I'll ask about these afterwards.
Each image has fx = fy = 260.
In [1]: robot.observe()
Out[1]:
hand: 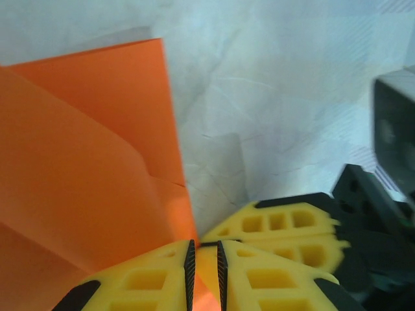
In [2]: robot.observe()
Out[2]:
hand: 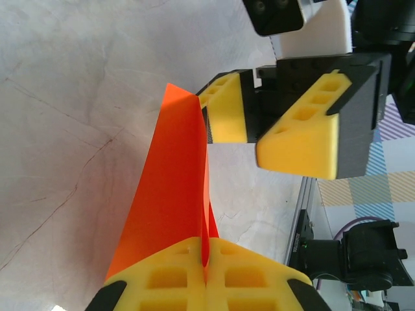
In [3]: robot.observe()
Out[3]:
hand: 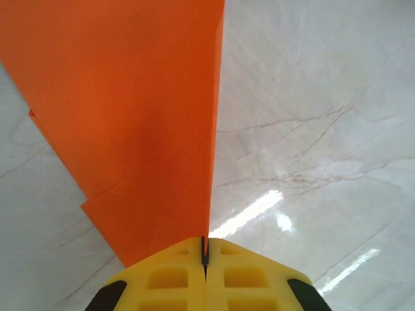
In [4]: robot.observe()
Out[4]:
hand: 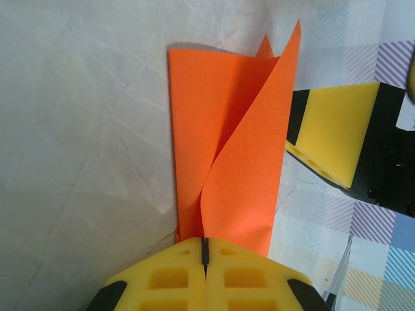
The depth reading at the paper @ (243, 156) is 3.9 in.
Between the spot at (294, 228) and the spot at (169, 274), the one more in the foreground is the spot at (169, 274).
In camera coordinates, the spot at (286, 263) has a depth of 7.9 in.
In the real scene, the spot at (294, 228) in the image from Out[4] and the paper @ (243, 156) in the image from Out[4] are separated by 5.2 in, point to point.
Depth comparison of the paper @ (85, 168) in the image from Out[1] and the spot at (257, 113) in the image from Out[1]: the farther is the spot at (257, 113) in the image from Out[1].
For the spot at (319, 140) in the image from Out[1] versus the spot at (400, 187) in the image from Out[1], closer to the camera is the spot at (400, 187) in the image from Out[1].
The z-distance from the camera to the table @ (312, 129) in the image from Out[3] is 4.9 in.
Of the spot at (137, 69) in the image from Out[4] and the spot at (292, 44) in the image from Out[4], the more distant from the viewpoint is the spot at (292, 44) in the image from Out[4].
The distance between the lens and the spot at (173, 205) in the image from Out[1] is 4.2 in.
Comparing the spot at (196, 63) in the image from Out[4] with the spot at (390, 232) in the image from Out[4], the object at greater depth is the spot at (390, 232) in the image from Out[4].
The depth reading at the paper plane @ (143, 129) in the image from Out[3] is 4.0 in.
